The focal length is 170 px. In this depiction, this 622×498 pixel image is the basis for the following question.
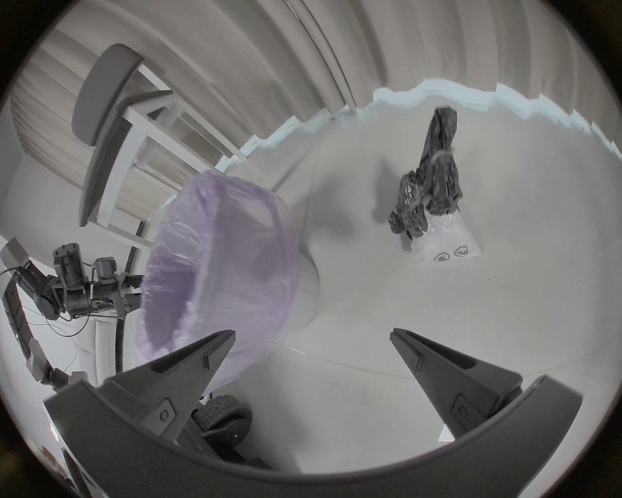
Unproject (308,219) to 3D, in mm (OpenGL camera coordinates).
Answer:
(-4, 70, -394)

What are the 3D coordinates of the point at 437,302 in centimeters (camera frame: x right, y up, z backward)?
(19.7, -8.3, -21.5)

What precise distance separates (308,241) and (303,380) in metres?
0.285

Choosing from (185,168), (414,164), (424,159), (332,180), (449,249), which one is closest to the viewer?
(424,159)

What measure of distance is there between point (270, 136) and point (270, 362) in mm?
772

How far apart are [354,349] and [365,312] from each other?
6.5cm

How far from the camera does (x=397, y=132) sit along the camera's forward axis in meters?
0.352

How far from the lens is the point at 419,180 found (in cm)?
17.3

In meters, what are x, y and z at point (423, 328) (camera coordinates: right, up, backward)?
(0.174, -0.123, -0.212)

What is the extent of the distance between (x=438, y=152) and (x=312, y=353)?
35.0cm

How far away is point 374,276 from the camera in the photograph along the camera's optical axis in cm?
28.1

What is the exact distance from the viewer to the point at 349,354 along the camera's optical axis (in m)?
0.252

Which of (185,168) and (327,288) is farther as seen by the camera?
(185,168)

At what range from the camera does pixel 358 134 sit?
1.353 ft

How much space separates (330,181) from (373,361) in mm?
390

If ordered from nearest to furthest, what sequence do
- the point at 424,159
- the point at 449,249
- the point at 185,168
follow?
the point at 424,159, the point at 449,249, the point at 185,168

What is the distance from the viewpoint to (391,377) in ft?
0.681

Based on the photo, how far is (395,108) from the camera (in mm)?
382

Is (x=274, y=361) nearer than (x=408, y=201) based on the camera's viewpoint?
No

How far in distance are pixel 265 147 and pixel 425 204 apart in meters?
0.692

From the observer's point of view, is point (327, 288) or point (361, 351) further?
point (327, 288)

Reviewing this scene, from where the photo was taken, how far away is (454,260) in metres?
0.220

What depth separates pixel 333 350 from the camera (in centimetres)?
26.8
